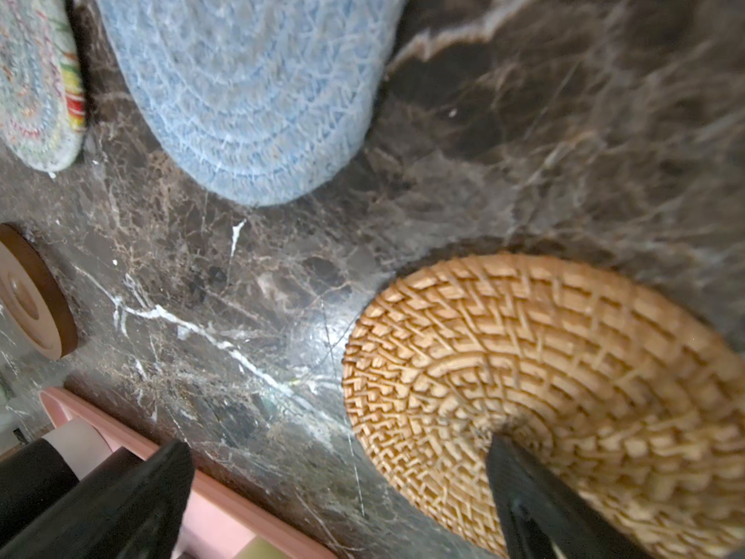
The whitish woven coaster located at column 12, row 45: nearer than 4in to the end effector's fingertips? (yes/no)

no

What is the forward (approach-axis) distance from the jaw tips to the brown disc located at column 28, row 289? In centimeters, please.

approximately 14.7cm

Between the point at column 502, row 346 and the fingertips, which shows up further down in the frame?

the fingertips

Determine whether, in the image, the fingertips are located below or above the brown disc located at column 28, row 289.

below

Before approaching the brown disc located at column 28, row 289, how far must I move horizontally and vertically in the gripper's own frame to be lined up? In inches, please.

9.2in left, then 1.0in down

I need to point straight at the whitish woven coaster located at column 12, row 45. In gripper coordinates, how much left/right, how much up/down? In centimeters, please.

14.0cm left, then 11.1cm up

